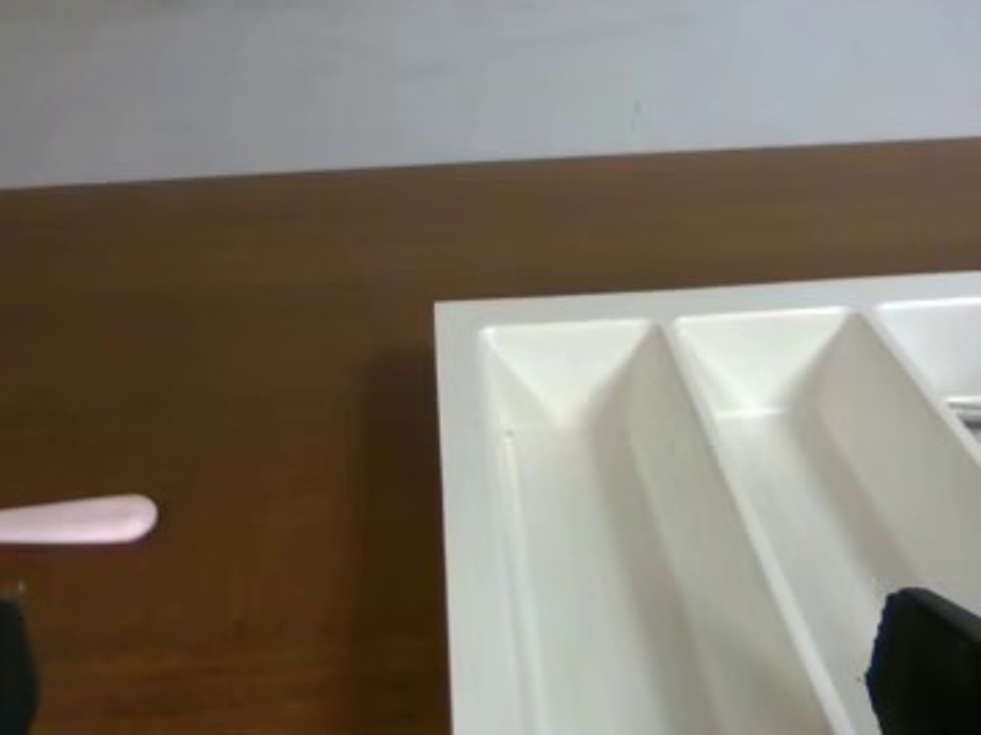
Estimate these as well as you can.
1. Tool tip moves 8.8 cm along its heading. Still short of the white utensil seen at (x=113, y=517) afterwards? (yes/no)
yes
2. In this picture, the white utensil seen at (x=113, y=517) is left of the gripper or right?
I'd say left.
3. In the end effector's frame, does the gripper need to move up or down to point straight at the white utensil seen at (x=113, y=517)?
Go down.
